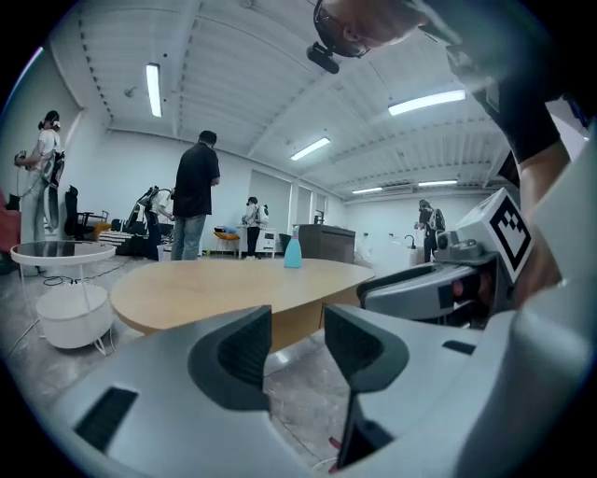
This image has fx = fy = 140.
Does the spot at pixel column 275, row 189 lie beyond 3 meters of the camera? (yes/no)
yes

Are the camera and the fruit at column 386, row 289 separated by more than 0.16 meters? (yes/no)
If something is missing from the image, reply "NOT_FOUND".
NOT_FOUND

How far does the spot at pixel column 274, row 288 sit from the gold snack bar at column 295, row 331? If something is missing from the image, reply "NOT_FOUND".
NOT_FOUND

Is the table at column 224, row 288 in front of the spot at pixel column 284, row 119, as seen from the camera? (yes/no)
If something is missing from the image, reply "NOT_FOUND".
yes

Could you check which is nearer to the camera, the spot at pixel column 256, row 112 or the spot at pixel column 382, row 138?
the spot at pixel column 256, row 112

